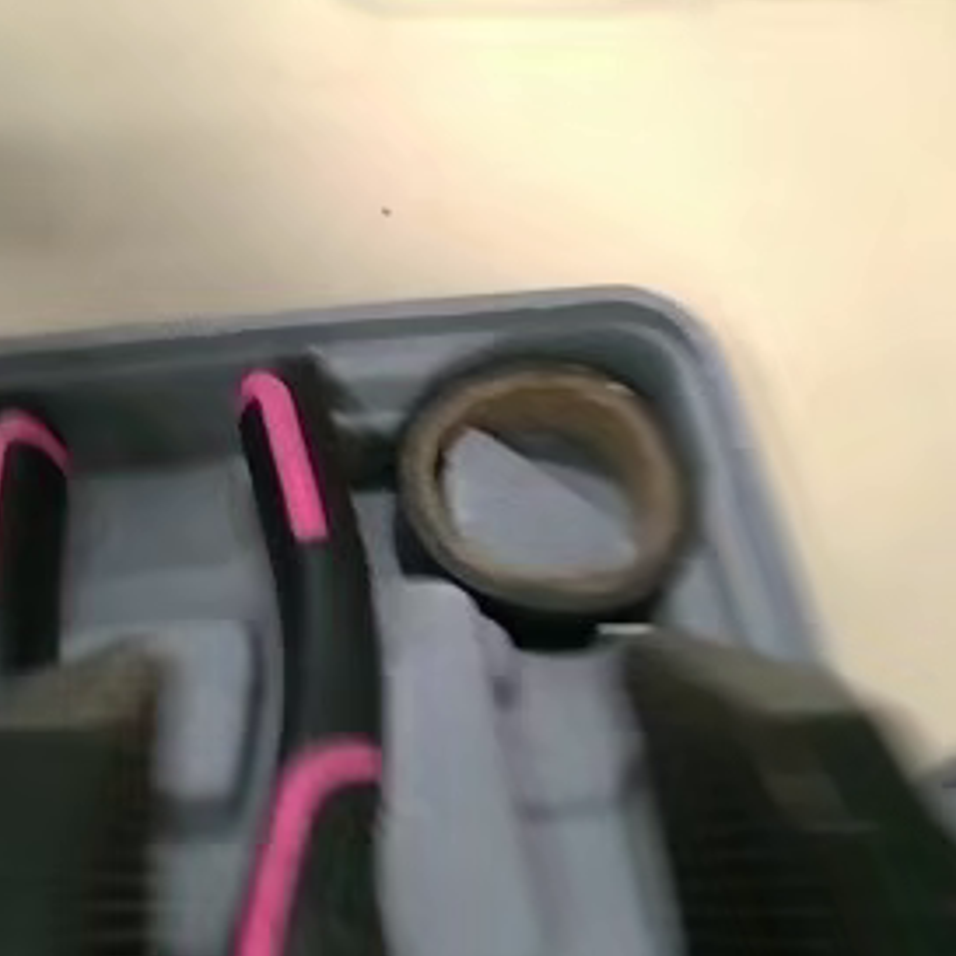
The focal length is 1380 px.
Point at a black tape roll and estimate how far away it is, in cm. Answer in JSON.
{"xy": [576, 404], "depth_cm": 20.2}
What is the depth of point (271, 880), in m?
0.156
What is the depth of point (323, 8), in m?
0.261
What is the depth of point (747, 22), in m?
0.261
